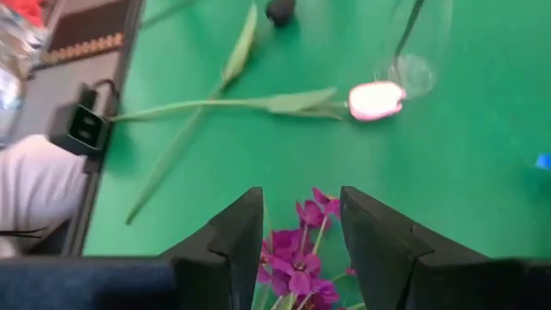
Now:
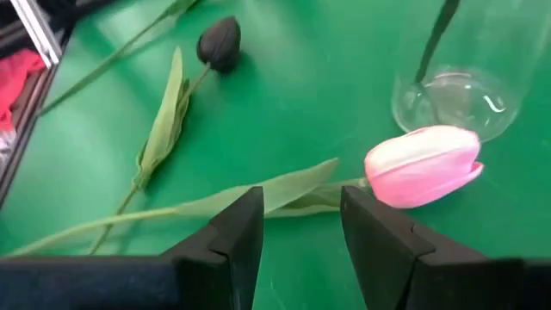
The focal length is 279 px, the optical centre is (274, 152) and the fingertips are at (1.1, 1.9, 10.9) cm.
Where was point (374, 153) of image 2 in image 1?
[355, 91]
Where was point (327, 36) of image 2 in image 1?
[352, 16]
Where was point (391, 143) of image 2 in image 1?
[364, 87]
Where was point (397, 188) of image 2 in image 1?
[362, 109]
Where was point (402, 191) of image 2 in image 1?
[364, 111]
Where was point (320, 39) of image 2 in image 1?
[348, 16]
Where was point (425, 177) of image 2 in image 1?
[376, 106]
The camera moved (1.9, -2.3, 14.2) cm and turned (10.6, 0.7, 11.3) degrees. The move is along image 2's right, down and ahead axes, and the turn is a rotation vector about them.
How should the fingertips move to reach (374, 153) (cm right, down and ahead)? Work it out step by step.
Same point in image 1: (355, 91)
Lens distortion: small
Corrected for the turn = (355, 91) rotated by (-10.6, -0.7, -11.3) degrees = (341, 130)
Shift in x = 341 - 374 = -33 px
Pixels from centre = 341 - 274 = 67 px
Depth = (focal length · move right - pixels from centre · move ahead) / shift = (279 · 1.9 - 67 · 14.2) / (-33) = (530.1 - 951.4) / (-33) = -421.3 / (-33) = 12.8 cm
Right of the camera = (x - centre x) · depth / focal length = (374 - 274) · 12.8 / 279 = 4.6 cm
Down from the camera = (y - centre y) · depth / focal length = (153 - 152) · 12.8 / 279 = 0.0 cm
Offset = (right, down, depth) - fingertips = (4.6, 0.0, 12.8) - (1.1, 1.9, 10.9) = (3.5, -1.9, 1.9) cm
Would closing now pinch that exact spot? no
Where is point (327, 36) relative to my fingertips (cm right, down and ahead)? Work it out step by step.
Same point in image 1: (352, 16)
Lens distortion: small
Corrected for the turn = (352, 16) rotated by (-10.6, -0.7, -11.3) degrees = (322, 64)
Shift in y = 64 - 36 = 28 px
Pixels from centre = 64 - 152 = -88 px
Depth = (focal length · move down - pixels from centre · move ahead) / shift = (279 · (-2.3) - (-88) · 14.2) / 28 = (-641.7 - (-1249.6)) / 28 = 607.9 / 28 = 21.7 cm
Right of the camera = (x - centre x) · depth / focal length = (327 - 274) · 21.7 / 279 = 4.1 cm
Down from the camera = (y - centre y) · depth / focal length = (36 - 152) · 21.7 / 279 = -9.0 cm
Offset = (right, down, depth) - fingertips = (4.1, -9.0, 21.7) - (1.1, 1.9, 10.9) = (3.0, -10.9, 10.8) cm
Would closing now pinch that exact spot? no
